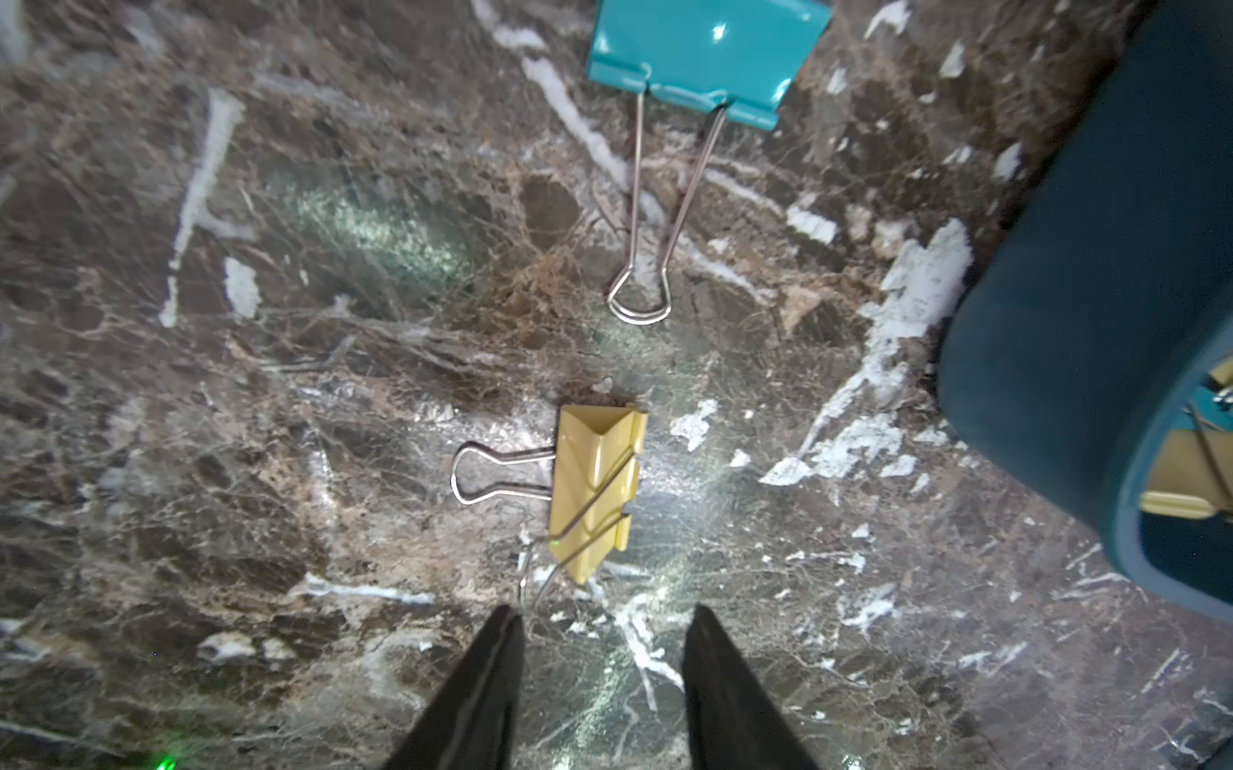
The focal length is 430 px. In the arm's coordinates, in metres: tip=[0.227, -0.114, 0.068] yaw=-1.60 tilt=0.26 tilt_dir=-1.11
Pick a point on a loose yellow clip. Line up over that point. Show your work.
Loose yellow clip: at (593, 486)
Where the gripper would land: (573, 518)
Error right in the picture ~ 0.006 m
Error up in the picture ~ 0.011 m
Picture right, in the arm's axes = (cos(yaw), sin(yaw)) = (cos(-1.60), sin(-1.60)) = (-0.029, -1.000)
Picture up, in the arm's axes = (-sin(yaw), cos(yaw)) = (1.000, -0.029)
Move = error right * picture right + error up * picture up = 0.006 * (-0.029, -1.000) + 0.011 * (1.000, -0.029) = (0.011, -0.006) m
Target = tip + move = (0.227, -0.114) + (0.011, -0.006) = (0.238, -0.120) m
Distance to move = sqrt(0.011**2 + (-0.006)**2) = 0.013 m
Lined up before the move (within 0.02 m)? 0.013 < 0.02, so yes
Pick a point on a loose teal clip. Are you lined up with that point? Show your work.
Loose teal clip: at (707, 59)
Where the gripper would land: (573, 518)
Error right in the picture ~ 0.036 m
Error up in the picture ~ 0.112 m
Picture right, in the arm's axes = (cos(yaw), sin(yaw)) = (cos(-1.60), sin(-1.60)) = (-0.029, -1.000)
Picture up, in the arm's axes = (-sin(yaw), cos(yaw)) = (1.000, -0.029)
Move = error right * picture right + error up * picture up = 0.036 * (-0.029, -1.000) + 0.112 * (1.000, -0.029) = (0.111, -0.039) m
Target = tip + move = (0.227, -0.114) + (0.111, -0.039) = (0.338, -0.153) m
Distance to move = sqrt(0.111**2 + (-0.039)**2) = 0.118 m
Lined up (within 0.02 m)? 0.118 >= 0.02, so no
